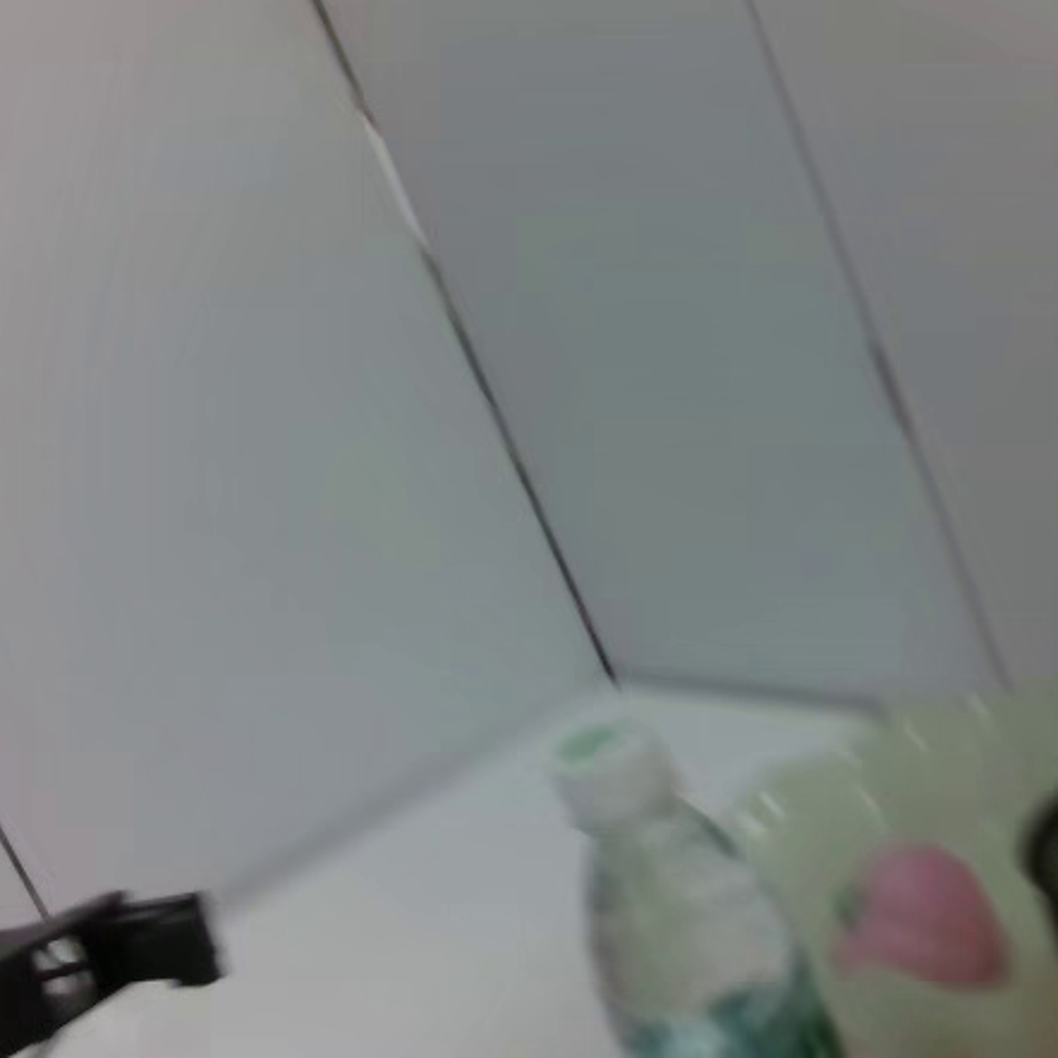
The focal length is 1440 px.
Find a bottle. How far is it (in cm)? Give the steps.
Position in the image: (697, 956)
Endpoints: (591, 943), (753, 876)
Size in the image = √((753 − 591)² + (943 − 876)²) = 175 px
Actual size ≈ 5.0 cm
Depth = focal length × actual size ÷ size in the image = 1440 × 5.0 ÷ 175 = 41.1 cm
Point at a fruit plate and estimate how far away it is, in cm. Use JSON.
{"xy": [958, 771], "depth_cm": 63.2}
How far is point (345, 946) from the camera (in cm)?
82.4
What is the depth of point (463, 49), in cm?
86.5
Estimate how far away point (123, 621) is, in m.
0.919
